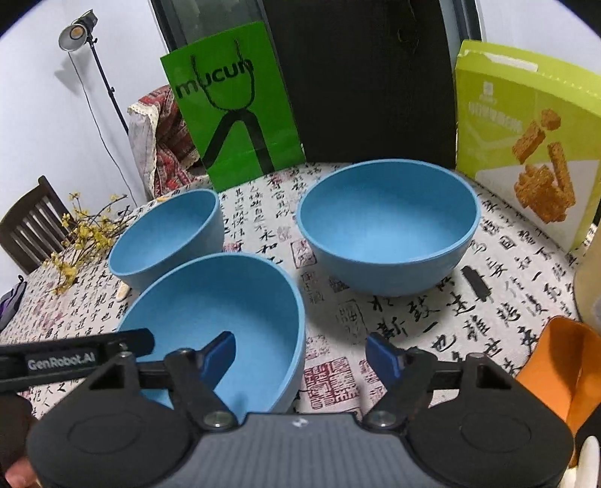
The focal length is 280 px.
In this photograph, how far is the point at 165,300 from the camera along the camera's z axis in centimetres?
21.4

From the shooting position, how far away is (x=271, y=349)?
20.9cm

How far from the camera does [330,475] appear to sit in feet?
0.130

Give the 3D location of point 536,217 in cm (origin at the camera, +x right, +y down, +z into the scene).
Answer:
(27.1, -6.2, 23.3)

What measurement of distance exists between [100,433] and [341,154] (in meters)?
0.471

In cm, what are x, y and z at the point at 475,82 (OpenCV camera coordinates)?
(21.1, -22.8, 23.0)

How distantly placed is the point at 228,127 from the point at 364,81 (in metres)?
0.229

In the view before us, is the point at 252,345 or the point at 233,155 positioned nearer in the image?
the point at 252,345

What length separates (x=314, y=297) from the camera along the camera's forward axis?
0.256 metres

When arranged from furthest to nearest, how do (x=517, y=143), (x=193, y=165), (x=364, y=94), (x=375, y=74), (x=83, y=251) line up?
(x=193, y=165), (x=83, y=251), (x=364, y=94), (x=375, y=74), (x=517, y=143)

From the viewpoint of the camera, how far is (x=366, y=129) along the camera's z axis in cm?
38.2

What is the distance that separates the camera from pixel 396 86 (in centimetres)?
30.8

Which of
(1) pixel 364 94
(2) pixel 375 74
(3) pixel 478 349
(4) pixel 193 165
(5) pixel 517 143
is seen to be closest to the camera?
(3) pixel 478 349

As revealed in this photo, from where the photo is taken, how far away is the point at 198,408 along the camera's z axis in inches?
2.31

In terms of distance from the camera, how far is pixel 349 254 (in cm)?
27.0

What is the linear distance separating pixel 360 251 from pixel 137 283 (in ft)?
0.740

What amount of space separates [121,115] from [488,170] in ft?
6.024

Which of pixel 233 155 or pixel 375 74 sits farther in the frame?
pixel 233 155

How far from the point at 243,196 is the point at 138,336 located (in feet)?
1.109

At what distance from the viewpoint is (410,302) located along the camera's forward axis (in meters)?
0.224

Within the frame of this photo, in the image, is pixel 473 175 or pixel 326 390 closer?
pixel 326 390

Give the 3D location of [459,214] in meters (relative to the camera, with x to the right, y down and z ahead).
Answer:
(0.139, -0.050, 0.215)

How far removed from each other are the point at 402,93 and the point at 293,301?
33.4cm
